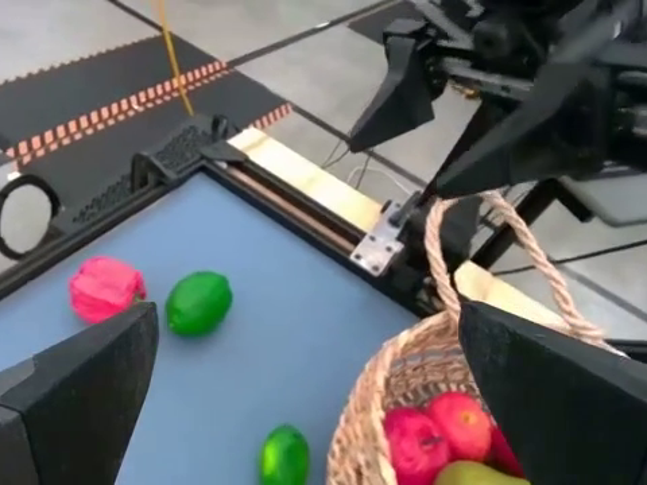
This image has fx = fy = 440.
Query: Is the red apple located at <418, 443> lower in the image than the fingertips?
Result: Yes
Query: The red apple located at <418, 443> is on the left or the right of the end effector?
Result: Right
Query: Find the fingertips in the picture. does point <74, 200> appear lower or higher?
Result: Higher
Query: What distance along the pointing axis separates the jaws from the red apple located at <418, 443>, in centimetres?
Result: 22.8 centimetres
